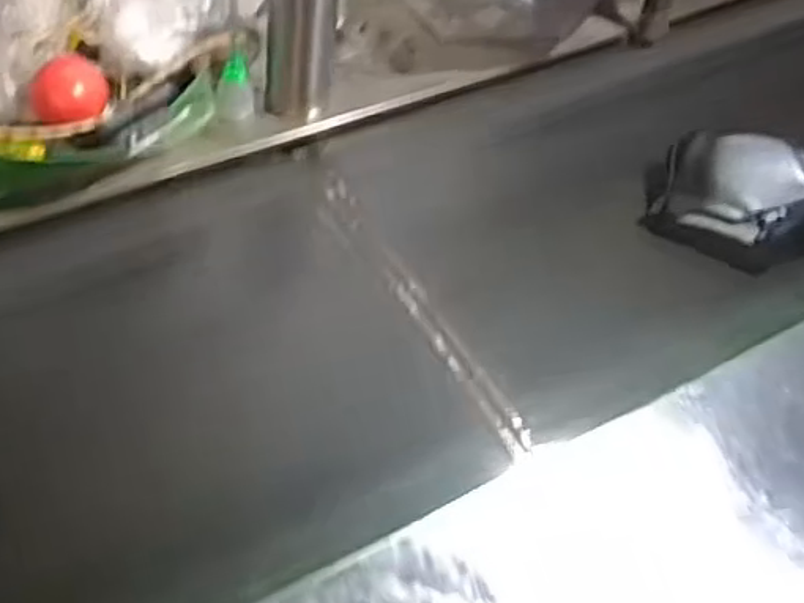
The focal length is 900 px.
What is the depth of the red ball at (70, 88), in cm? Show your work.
Endpoints: (28, 88), (111, 88)
True size ~ 9.0 cm
Size in pixels = 111 - 28 = 83 px
Depth = focal length * true size / size in pixels = 900 * 9.0 / 83 = 97.6 cm
